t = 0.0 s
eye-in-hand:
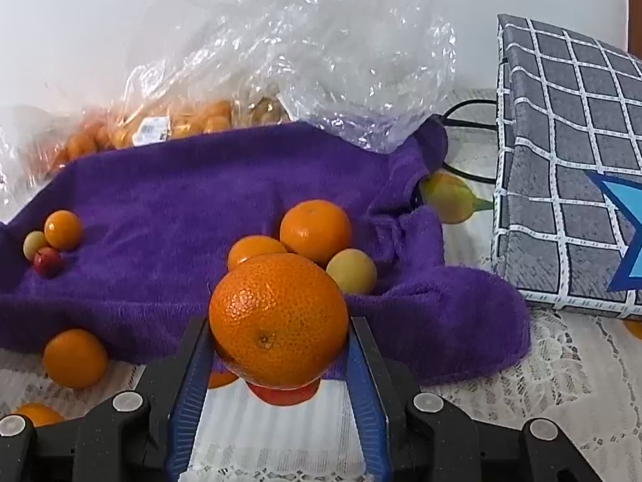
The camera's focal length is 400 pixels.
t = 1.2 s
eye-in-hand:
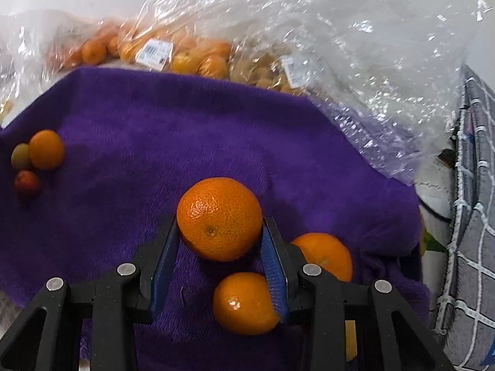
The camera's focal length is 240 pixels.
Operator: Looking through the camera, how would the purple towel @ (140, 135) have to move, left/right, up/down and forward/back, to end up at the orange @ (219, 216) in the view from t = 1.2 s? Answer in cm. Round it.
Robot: Right: 7 centimeters / down: 5 centimeters / back: 10 centimeters
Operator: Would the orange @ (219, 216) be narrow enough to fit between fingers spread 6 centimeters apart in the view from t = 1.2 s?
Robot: Yes
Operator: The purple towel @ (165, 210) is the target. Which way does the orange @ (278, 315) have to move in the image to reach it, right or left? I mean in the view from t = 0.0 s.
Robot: Left
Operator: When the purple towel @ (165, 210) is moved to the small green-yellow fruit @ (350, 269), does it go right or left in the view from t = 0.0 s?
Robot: Right
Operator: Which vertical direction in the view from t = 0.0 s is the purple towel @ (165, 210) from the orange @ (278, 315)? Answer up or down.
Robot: Up
